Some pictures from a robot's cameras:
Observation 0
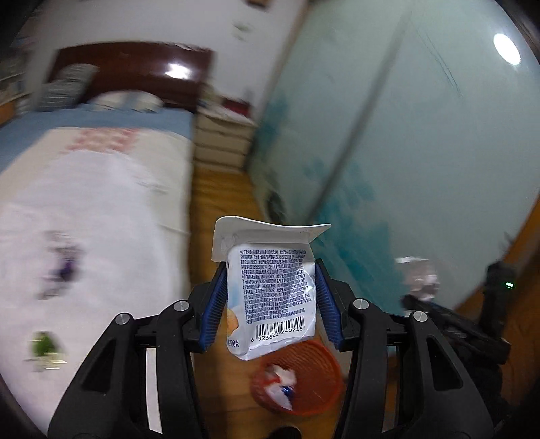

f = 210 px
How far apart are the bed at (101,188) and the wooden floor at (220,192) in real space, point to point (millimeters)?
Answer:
1132 millimeters
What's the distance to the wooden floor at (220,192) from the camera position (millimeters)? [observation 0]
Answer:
I'd estimate 1552 millimeters.
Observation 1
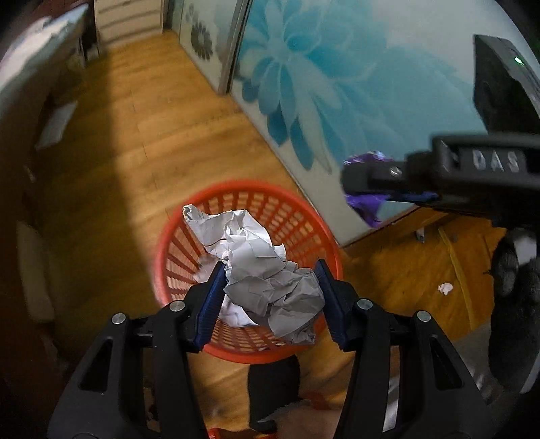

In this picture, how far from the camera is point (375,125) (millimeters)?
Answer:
343 millimeters, roughly.
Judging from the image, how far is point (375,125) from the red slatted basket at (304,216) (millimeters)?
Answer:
Straight line: 233 millimeters.
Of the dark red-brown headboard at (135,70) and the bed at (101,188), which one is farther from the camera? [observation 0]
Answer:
The dark red-brown headboard, by depth.
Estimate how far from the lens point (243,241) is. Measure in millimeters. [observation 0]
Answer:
I'd estimate 95 millimeters.
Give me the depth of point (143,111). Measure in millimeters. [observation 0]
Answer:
The depth is 1149 millimeters.
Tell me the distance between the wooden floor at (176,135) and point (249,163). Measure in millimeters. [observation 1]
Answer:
Around 274 millimeters.
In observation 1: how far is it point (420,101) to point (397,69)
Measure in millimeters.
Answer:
~70 millimeters
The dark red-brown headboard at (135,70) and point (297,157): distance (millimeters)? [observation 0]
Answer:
About 1594 millimeters, straight-line.
